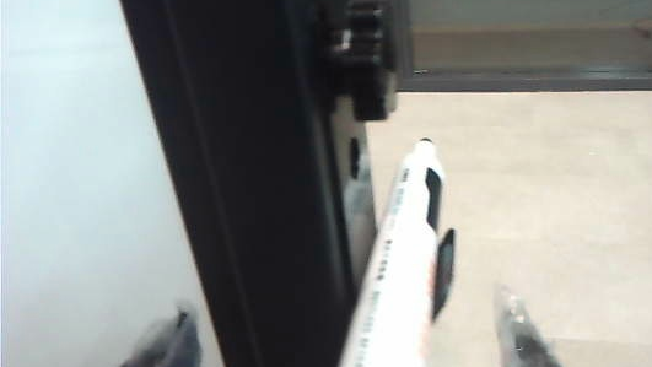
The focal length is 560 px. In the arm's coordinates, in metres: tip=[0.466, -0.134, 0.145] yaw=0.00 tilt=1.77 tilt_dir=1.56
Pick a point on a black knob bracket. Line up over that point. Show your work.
Black knob bracket: pixel (362, 58)
Going straight down, the gripper lands at: (349, 337)
Offset right in the picture ≈ 0.005 m
Offset up in the picture ≈ 0.015 m
Picture right, in the arm's axes = (cos(yaw), sin(yaw)) = (cos(0.00), sin(0.00)) = (1.000, 0.000)
Picture up, in the arm's axes = (-sin(yaw), cos(yaw)) = (0.000, 1.000)
Move = offset right × picture right + offset up × picture up = 0.005 × (1.000, 0.000) + 0.015 × (0.000, 1.000) = (0.005, 0.015) m
New position = tip + move = (0.466, -0.134) + (0.005, 0.015) = (0.471, -0.119) m
Distance to move = √(0.005² + 0.015²) = 0.016 m
Lined up before the move (within 0.02 m)? 0.016 < 0.02, so yes
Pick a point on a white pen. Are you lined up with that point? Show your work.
White pen: pixel (400, 280)
Going straight down, the gripper lands at: (349, 337)
Offset right in the picture ≈ 0.009 m
Offset up in the picture ≈ 0.014 m
Picture right, in the arm's axes = (cos(yaw), sin(yaw)) = (cos(0.00), sin(0.00)) = (1.000, 0.000)
Picture up, in the arm's axes = (-sin(yaw), cos(yaw)) = (0.000, 1.000)
Move = offset right × picture right + offset up × picture up = 0.009 × (1.000, 0.000) + 0.014 × (0.000, 1.000) = (0.009, 0.014) m
New position = tip + move = (0.466, -0.134) + (0.009, 0.014) = (0.475, -0.120) m
Distance to move = √(0.009² + 0.014²) = 0.017 m
Lined up (within 0.02 m)? 0.017 < 0.02, so yes
